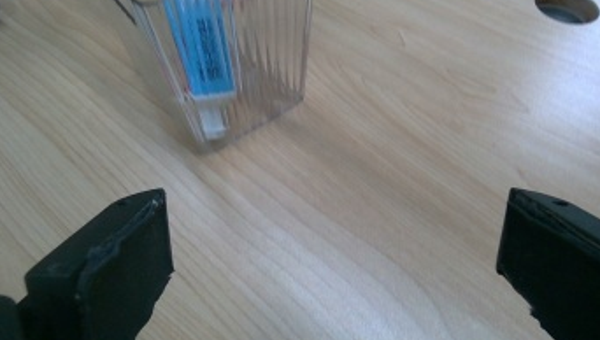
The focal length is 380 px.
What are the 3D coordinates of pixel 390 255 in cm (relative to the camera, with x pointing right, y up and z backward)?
(4.8, -4.5, -20.1)

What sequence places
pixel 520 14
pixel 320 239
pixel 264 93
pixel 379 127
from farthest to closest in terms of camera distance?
pixel 520 14
pixel 379 127
pixel 264 93
pixel 320 239

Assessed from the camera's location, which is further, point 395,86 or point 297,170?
point 395,86

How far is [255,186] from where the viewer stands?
225 millimetres

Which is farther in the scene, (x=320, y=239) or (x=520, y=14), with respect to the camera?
(x=520, y=14)

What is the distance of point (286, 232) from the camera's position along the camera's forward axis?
0.209 metres

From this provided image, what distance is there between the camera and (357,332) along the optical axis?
18.0 centimetres

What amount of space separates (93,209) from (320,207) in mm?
130

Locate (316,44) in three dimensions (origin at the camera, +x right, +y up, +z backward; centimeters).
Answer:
(1.3, 9.6, -29.4)

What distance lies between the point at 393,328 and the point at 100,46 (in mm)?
287

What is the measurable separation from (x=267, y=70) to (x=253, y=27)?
32 millimetres

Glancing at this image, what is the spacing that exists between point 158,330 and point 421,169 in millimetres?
169

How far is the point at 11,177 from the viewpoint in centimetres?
23.1

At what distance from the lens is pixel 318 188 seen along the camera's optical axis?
224mm

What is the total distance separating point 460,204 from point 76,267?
202 millimetres

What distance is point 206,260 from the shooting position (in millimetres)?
201

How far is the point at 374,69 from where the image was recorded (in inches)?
10.96

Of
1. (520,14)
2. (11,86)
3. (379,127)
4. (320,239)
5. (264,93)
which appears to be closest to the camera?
(320,239)

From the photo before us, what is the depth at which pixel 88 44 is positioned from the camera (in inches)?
11.71

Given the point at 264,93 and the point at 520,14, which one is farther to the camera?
the point at 520,14

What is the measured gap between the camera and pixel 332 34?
301 millimetres

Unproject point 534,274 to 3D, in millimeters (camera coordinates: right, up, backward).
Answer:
(51, -23, -82)

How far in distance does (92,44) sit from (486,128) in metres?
0.295
